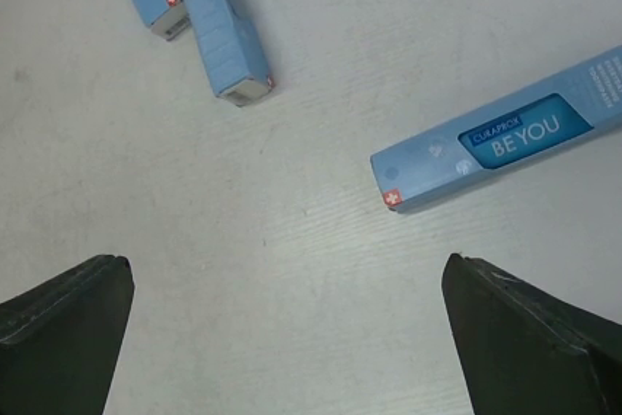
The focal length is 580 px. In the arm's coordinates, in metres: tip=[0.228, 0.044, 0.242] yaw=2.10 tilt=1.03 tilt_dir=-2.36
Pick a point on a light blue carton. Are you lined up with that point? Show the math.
Light blue carton: at (603, 92)
Spot straight below the gripper: (426, 253)
Offset right in the image ≈ 0.105 m
Offset up in the image ≈ 0.089 m
Image right, in the arm's axes = (cos(yaw), sin(yaw)) = (cos(2.10), sin(2.10)) = (-0.505, 0.863)
Image up, in the arm's axes = (-sin(yaw), cos(yaw)) = (-0.863, -0.505)
Move = offset right × image right + offset up × image up = 0.105 × (-0.505, 0.863) + 0.089 × (-0.863, -0.505) = (-0.130, 0.046) m
New position = tip + move = (0.228, 0.044) + (-0.130, 0.046) = (0.098, 0.090) m
Length of the move = √((-0.130)² + 0.046²) = 0.138 m
Lined up (within 0.02 m)? 0.138 ≥ 0.02, so no
